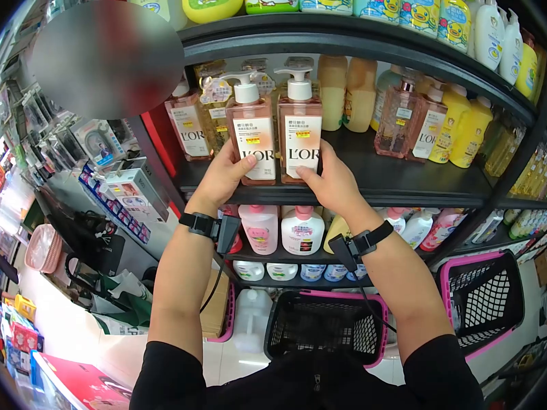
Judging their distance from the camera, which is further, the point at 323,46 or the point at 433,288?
the point at 433,288

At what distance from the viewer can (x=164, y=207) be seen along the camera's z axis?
519mm

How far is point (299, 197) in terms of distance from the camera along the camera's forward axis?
43.3cm

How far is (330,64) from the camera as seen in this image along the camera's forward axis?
37.4cm

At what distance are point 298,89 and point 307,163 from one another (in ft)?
0.43

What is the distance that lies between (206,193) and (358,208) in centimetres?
25.6

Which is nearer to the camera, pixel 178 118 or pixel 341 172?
pixel 341 172

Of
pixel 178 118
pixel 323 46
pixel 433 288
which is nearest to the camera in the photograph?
pixel 323 46

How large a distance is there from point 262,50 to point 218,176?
21.3 centimetres

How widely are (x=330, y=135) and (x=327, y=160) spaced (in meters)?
0.21

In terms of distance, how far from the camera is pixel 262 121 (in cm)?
30.3

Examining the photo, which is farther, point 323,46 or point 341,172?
point 341,172

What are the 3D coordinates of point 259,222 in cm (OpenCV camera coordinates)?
(-3.8, 4.7, 55.6)

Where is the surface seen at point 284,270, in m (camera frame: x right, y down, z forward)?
(0.045, 0.274, 0.859)

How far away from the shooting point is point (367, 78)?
380mm

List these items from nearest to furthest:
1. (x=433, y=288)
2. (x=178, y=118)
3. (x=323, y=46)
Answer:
(x=323, y=46) → (x=433, y=288) → (x=178, y=118)

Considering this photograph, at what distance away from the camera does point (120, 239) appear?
803 millimetres

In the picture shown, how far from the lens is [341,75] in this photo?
393 millimetres

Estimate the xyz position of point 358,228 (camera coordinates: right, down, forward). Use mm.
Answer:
(137, 39, 320)

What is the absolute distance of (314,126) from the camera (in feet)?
1.00

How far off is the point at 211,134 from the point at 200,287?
0.31 metres

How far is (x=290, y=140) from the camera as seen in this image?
330 mm

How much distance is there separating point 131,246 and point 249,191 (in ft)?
2.74
